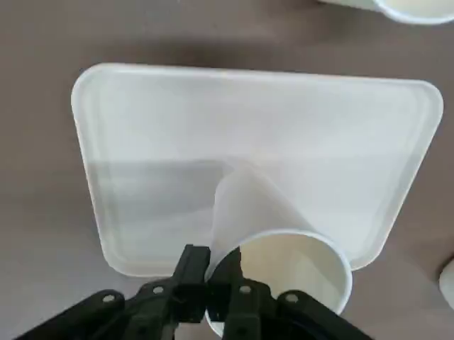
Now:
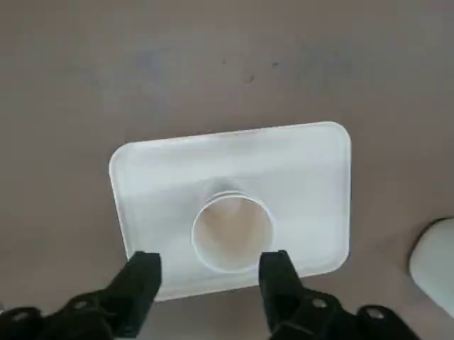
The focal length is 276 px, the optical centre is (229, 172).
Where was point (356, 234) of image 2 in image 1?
[395, 234]
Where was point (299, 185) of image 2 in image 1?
[347, 167]
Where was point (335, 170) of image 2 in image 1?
[402, 154]
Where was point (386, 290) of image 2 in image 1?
[404, 295]
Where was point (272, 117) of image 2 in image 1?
[340, 60]
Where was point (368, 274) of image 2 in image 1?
[391, 277]
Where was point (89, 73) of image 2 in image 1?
out of view
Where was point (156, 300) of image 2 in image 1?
[132, 274]
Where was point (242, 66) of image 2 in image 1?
out of view
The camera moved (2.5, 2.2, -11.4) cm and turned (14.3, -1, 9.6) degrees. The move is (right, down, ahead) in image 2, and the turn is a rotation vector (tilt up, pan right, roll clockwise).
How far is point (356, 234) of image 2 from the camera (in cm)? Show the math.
In image 1: (395, 234)
Lens distortion: small
Corrected for the turn = (395, 234) rotated by (-14.3, 1, -9.6) degrees = (430, 280)
Disparity in x = 430 - 356 = 74 px
Pixels from centre = 430 - 229 = 201 px
Depth = (focal length · move right - pixels from centre · move ahead) / disparity = (276 · 2.5 - 201 · (-11.4)) / 74 = (690 - (-2291.4)) / 74 = 2981.4 / 74 = 40.3 cm
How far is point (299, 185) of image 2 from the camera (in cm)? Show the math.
In image 1: (347, 167)
Lens distortion: small
Corrected for the turn = (347, 167) rotated by (-14.3, 1, -9.6) degrees = (358, 216)
Disparity in x = 358 - 299 = 59 px
Pixels from centre = 358 - 229 = 129 px
Depth = (focal length · move right - pixels from centre · move ahead) / disparity = (276 · 2.5 - 129 · (-11.4)) / 59 = (690 - (-1470.6)) / 59 = 2160.6 / 59 = 36.6 cm
